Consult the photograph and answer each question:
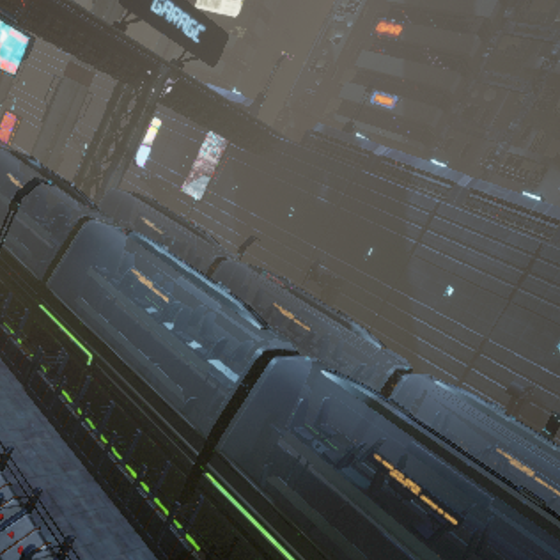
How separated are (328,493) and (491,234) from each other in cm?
2413

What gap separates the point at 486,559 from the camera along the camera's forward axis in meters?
12.5

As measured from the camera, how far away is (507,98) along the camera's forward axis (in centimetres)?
4888

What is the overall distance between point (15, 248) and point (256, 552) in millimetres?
14012

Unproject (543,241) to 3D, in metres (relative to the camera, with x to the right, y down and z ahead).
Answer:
(13.95, -2.24, 34.36)

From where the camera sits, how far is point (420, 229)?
37.2 meters

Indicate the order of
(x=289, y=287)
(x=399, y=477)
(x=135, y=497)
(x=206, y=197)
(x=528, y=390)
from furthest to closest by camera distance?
(x=206, y=197) → (x=528, y=390) → (x=289, y=287) → (x=135, y=497) → (x=399, y=477)

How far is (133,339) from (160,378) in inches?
168

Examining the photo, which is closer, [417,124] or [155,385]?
[155,385]

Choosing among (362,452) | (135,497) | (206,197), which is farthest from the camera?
(206,197)

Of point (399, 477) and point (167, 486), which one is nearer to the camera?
point (399, 477)

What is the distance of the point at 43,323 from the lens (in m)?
17.7

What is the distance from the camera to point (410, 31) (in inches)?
1954

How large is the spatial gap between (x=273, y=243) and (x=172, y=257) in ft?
84.5

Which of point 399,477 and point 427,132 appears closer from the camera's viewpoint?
point 399,477

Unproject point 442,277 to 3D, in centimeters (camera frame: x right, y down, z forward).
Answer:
(928, -29, 3647)

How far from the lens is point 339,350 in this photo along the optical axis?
22.0 metres

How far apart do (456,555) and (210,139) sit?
129 ft

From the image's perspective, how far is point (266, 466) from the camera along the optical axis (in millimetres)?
13805

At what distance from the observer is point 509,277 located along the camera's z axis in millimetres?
34531

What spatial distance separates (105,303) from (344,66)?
44357 millimetres

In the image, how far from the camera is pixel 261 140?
41.5 m

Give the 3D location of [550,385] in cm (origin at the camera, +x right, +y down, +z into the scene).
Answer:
(1352, 531, 3301)
